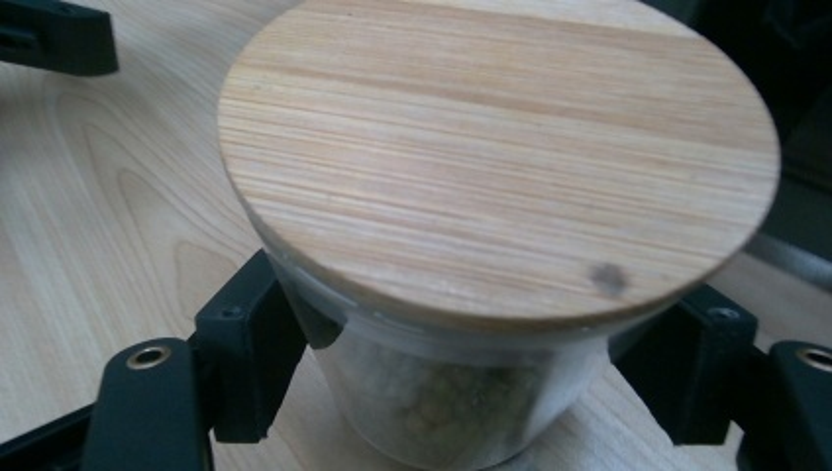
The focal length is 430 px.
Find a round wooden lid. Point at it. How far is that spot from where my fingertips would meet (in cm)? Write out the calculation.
Where the fingertips would meet: at (448, 268), depth: about 11.2 cm
Round wooden lid: at (501, 156), depth: about 5.7 cm
Ahead = object depth - fingertip depth = 5.7 - 11.2 = -5.5 cm
Right of the fingertips: about 0.3 cm
Down from the fingertips: about -1.9 cm
Distance = sqrt(ahead^2 + right^2 + down^2) = sqrt((-5.5)^2 + 0.3^2 + (-1.9)^2) = 5.8 cm
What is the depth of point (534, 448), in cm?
13.4
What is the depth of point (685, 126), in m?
0.061
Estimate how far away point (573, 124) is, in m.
0.060
